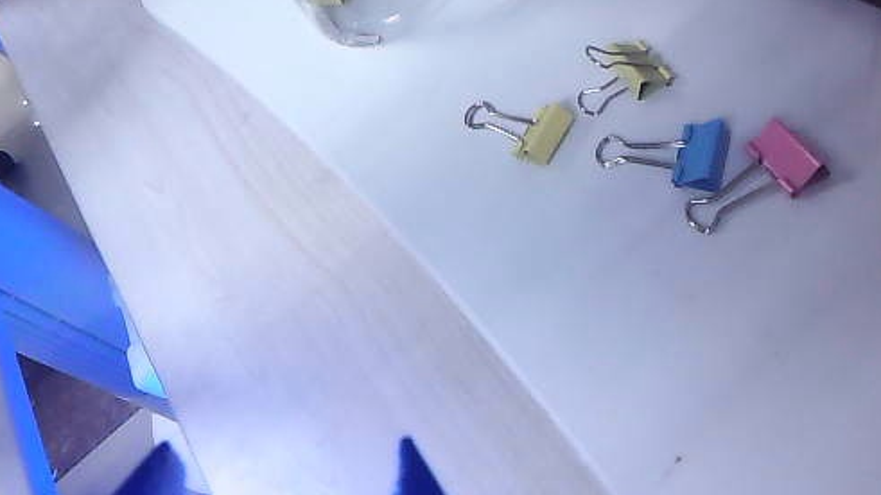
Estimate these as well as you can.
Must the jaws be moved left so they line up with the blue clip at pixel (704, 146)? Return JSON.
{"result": false}
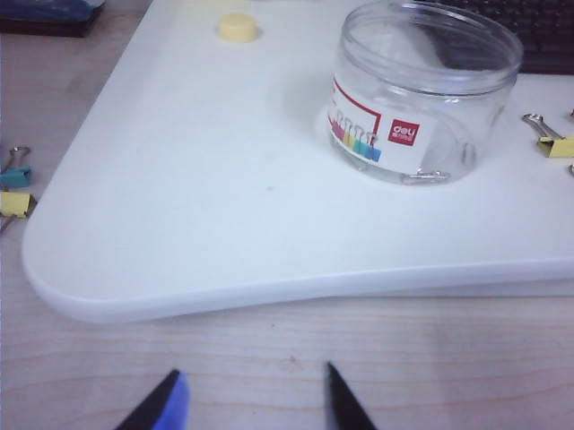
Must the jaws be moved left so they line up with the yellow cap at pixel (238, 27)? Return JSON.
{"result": true}
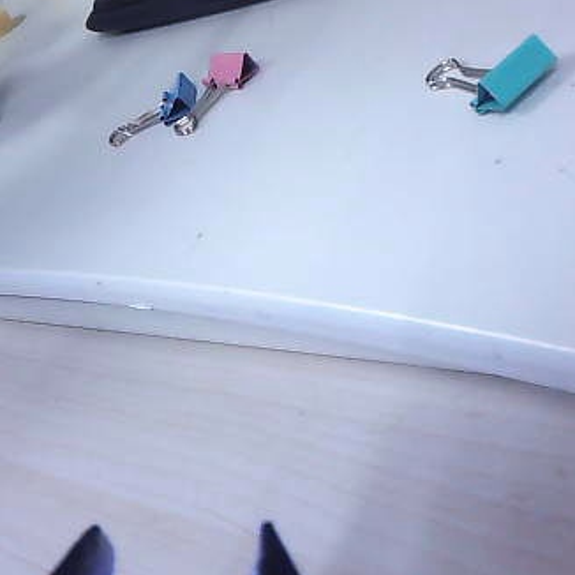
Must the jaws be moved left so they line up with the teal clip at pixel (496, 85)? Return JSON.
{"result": false}
